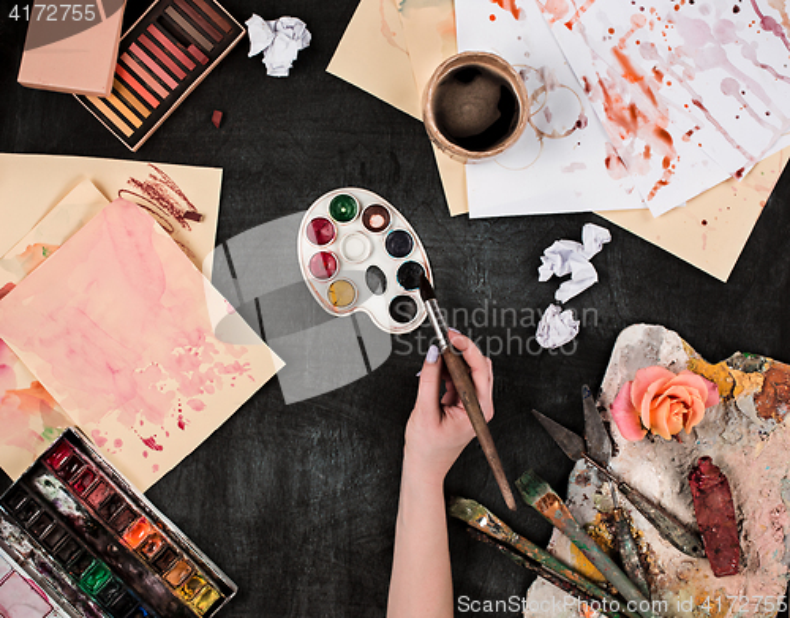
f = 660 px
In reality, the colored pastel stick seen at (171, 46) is 0.8 centimeters wide.
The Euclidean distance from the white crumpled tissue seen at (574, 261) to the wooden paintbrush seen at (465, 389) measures 16.7 centimeters.
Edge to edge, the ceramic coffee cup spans 8.5 centimeters.
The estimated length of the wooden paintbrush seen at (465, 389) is 18.1 centimeters.
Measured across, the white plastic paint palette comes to 10.1 centimeters.
